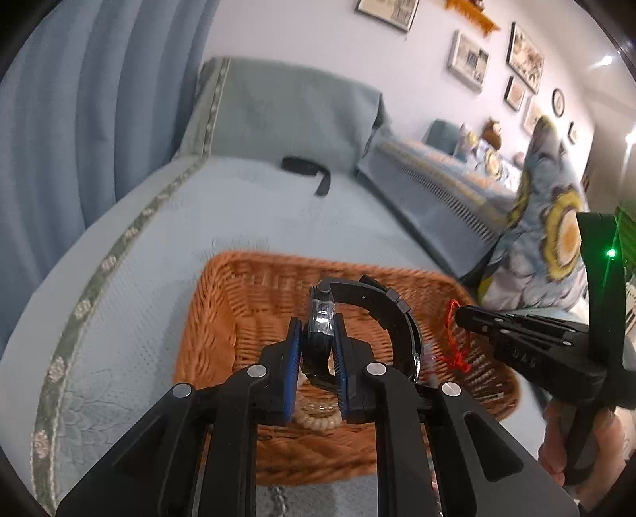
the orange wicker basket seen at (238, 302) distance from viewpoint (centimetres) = 23
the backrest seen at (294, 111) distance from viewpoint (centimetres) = 84
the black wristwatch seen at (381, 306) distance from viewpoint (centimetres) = 14
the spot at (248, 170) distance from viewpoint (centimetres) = 72
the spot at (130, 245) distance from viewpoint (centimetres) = 28
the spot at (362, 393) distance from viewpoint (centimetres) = 7
